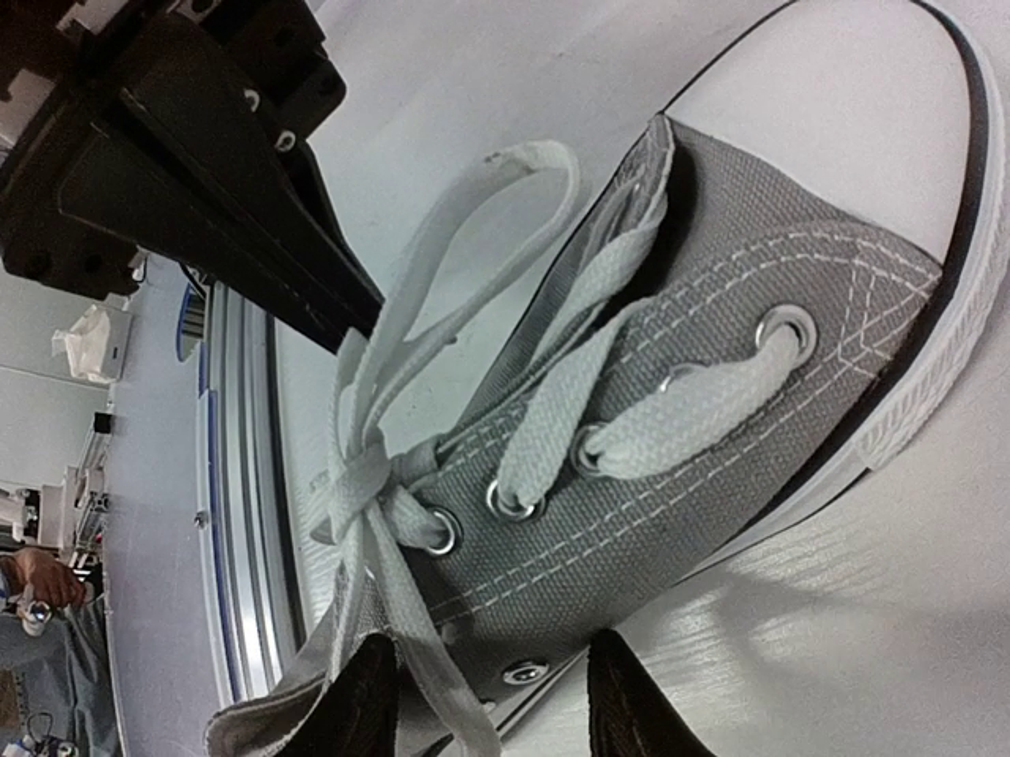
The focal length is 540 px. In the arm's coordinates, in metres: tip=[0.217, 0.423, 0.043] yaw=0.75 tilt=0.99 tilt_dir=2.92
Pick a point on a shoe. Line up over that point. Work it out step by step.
Shoe: at (755, 316)
Where the gripper would land: (505, 651)
Offset right in the image ~ 0.053 m
Offset up in the image ~ 0.051 m
Image right, in the arm's axes = (cos(yaw), sin(yaw)) = (cos(0.75), sin(0.75)) = (0.732, 0.682)
Image up, in the arm's axes = (-sin(yaw), cos(yaw)) = (-0.682, 0.732)
Move = offset right * image right + offset up * image up = 0.053 * (0.732, 0.682) + 0.051 * (-0.682, 0.732) = (0.004, 0.073) m
New position = tip + move = (0.217, 0.423) + (0.004, 0.073) = (0.221, 0.496) m
Distance to move = sqrt(0.004**2 + 0.073**2) = 0.073 m
Lined up before moving (within 0.02 m)? 0.073 >= 0.02, so no
